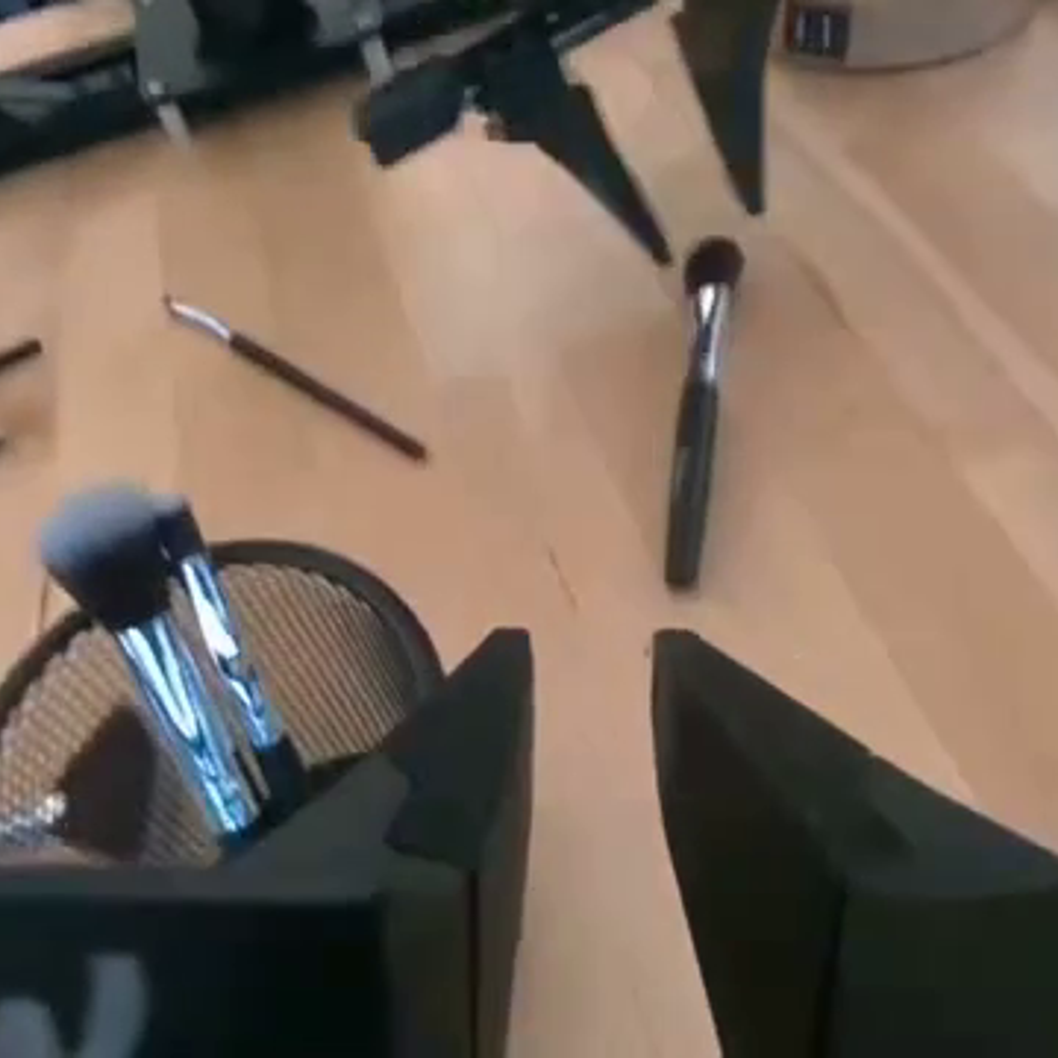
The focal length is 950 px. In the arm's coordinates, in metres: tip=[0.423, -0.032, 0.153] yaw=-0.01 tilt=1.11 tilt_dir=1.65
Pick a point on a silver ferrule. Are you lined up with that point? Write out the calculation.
Silver ferrule: pixel (163, 662)
Where the gripper would land if it went straight down: (676, 1040)
Offset right in the image ~ -0.083 m
Offset up in the image ~ 0.040 m
Image right, in the arm's axes = (cos(yaw), sin(yaw)) = (cos(-0.01), sin(-0.01)) = (1.000, -0.010)
Image up, in the arm's axes = (-sin(yaw), cos(yaw)) = (0.010, 1.000)
Move = offset right * image right + offset up * image up = -0.083 * (1.000, -0.010) + 0.040 * (0.010, 1.000) = (-0.083, 0.041) m
Target = tip + move = (0.423, -0.032) + (-0.083, 0.041) = (0.340, 0.009) m
Length of the move = sqrt((-0.083)**2 + 0.041**2) = 0.093 m
Lined up (within 0.02 m)? 0.093 >= 0.02, so no
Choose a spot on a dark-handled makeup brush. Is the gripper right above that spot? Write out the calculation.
Dark-handled makeup brush: pixel (718, 263)
Where the gripper would land if it went straight down: (676, 1040)
Offset right in the image ~ 0.046 m
Offset up in the image ~ 0.247 m
Image right, in the arm's axes = (cos(yaw), sin(yaw)) = (cos(-0.01), sin(-0.01)) = (1.000, -0.010)
Image up, in the arm's axes = (-sin(yaw), cos(yaw)) = (0.010, 1.000)
Move = offset right * image right + offset up * image up = 0.046 * (1.000, -0.010) + 0.247 * (0.010, 1.000) = (0.048, 0.247) m
Target = tip + move = (0.423, -0.032) + (0.048, 0.247) = (0.471, 0.215) m
Length of the move = sqrt(0.048**2 + 0.247**2) = 0.252 m
Lined up (within 0.02 m)? 0.252 >= 0.02, so no
